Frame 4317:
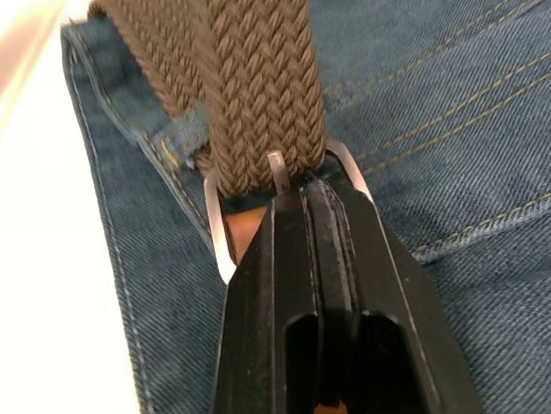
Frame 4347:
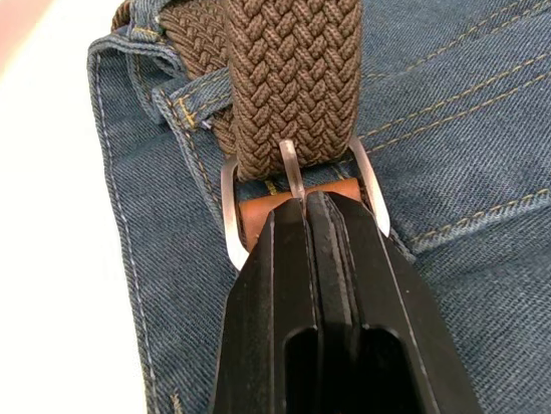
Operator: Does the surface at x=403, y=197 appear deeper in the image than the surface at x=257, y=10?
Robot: Yep
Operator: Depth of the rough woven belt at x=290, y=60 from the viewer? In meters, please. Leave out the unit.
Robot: 0.085
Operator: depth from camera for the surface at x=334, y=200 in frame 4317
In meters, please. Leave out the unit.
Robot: 0.077
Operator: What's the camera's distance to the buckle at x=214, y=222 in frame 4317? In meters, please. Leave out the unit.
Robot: 0.094
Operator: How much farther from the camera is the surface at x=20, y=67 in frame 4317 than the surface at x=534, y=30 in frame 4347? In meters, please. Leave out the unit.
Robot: 0.155
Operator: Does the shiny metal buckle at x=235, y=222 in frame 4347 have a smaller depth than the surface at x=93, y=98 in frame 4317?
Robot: Yep
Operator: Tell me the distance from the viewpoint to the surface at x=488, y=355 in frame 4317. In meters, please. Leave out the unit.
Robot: 0.079
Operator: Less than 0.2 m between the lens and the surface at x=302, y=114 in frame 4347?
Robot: Yep
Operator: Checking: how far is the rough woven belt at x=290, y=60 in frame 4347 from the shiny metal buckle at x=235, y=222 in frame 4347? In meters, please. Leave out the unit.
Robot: 0.039
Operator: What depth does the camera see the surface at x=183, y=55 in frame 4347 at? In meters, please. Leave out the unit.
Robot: 0.125
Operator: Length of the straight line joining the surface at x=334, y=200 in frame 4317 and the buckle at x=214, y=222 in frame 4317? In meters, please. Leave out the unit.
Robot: 0.031
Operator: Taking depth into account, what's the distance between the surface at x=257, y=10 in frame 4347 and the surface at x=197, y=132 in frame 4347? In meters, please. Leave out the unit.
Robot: 0.052
